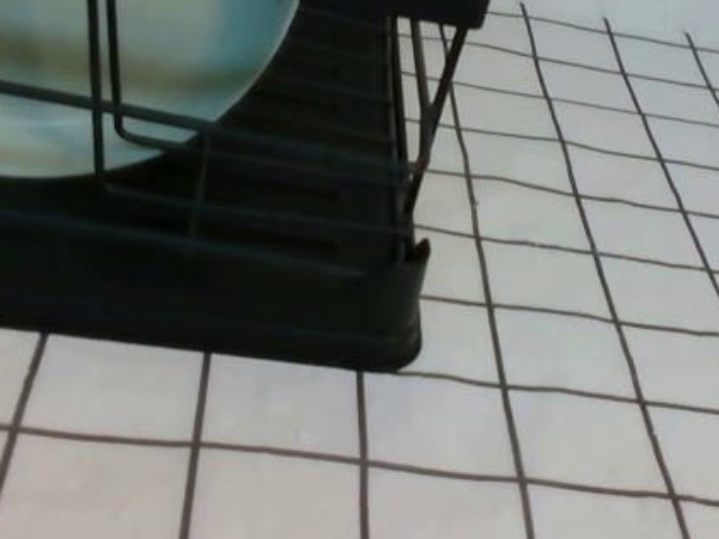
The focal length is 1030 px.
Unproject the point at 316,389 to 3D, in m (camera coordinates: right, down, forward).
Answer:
(-0.013, 0.037, 0.314)

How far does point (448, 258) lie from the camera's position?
0.372 meters

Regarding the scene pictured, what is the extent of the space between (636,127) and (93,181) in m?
0.248

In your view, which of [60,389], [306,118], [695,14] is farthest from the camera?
[695,14]

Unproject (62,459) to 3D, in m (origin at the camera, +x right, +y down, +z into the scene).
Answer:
(-0.079, 0.051, 0.278)

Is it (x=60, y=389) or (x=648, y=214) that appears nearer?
(x=60, y=389)

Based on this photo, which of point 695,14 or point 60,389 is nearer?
point 60,389

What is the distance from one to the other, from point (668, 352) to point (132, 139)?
0.194 m

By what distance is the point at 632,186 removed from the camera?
16.90 inches

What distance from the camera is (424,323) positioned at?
1.132 feet

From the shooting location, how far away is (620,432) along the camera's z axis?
1.071 ft

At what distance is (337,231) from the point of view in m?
0.348

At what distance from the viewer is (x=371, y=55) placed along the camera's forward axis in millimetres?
443

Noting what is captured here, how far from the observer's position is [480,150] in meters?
0.426

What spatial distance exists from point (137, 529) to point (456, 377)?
112 mm

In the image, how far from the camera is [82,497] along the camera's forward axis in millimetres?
271

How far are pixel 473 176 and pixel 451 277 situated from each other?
6.3 cm

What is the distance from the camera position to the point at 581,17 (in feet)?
1.736

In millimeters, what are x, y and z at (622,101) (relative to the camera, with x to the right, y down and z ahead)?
(122, -78, 479)

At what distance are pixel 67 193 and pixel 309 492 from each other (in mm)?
128

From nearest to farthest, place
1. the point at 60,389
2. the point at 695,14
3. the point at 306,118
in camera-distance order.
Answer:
the point at 60,389, the point at 306,118, the point at 695,14

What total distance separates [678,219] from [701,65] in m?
0.138
